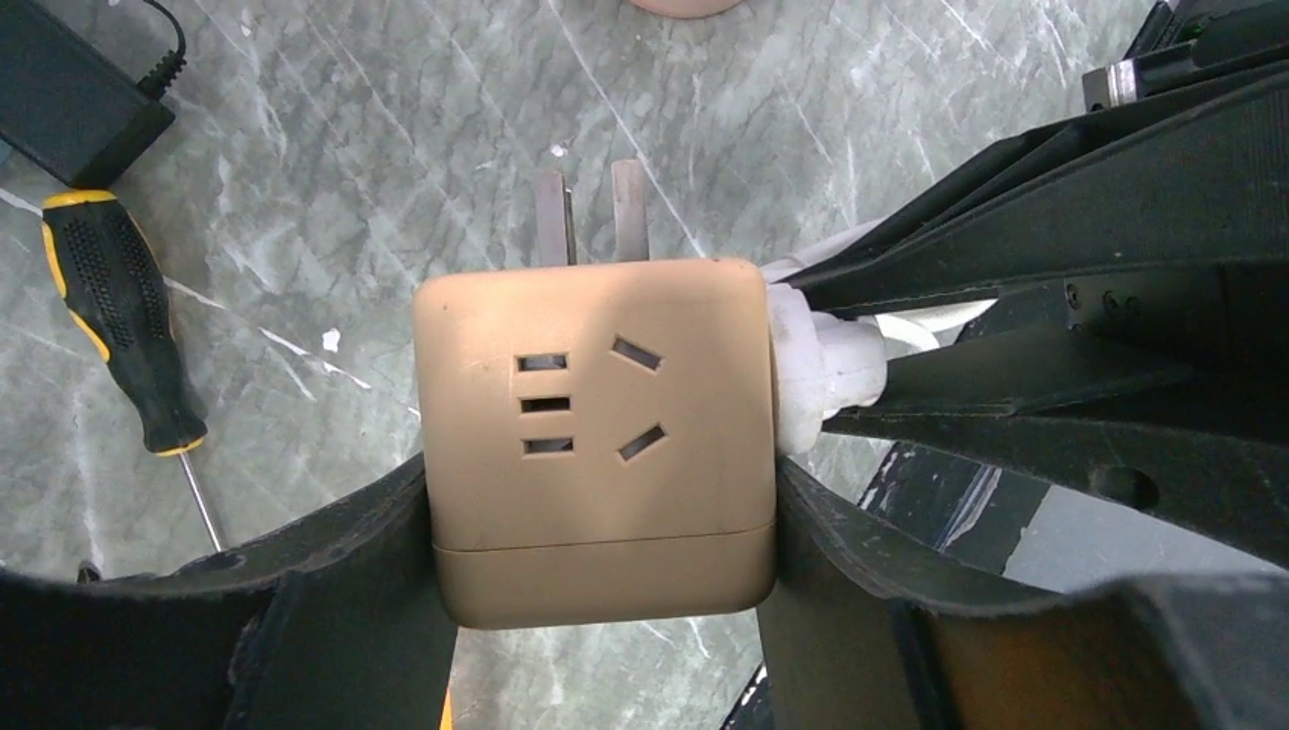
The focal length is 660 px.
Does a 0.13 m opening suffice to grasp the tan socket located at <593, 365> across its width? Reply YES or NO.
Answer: YES
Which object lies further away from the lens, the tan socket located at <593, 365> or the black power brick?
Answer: the black power brick
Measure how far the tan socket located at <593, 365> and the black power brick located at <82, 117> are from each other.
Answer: 0.187 m
